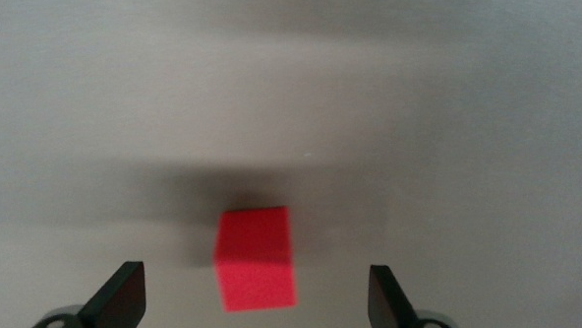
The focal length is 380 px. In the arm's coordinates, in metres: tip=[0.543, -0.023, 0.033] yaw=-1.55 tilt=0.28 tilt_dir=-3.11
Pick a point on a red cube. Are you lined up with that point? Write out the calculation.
Red cube: pixel (255, 258)
Going straight down, the gripper lands at: (257, 282)
Error right in the picture: about -0.001 m
Error up in the picture: about 0.012 m
Picture right, in the arm's axes = (cos(yaw), sin(yaw)) = (cos(-1.55), sin(-1.55)) = (0.021, -1.000)
Picture up, in the arm's axes = (-sin(yaw), cos(yaw)) = (1.000, 0.021)
Move = error right * picture right + error up * picture up = -0.001 * (0.021, -1.000) + 0.012 * (1.000, 0.021) = (0.012, 0.001) m
Goal = tip + move = (0.543, -0.023) + (0.012, 0.001) = (0.555, -0.022) m
Distance to move = sqrt(0.012^2 + 0.001^2) = 0.012 m
Lined up (within 0.02 m)? 0.012 < 0.02, so yes
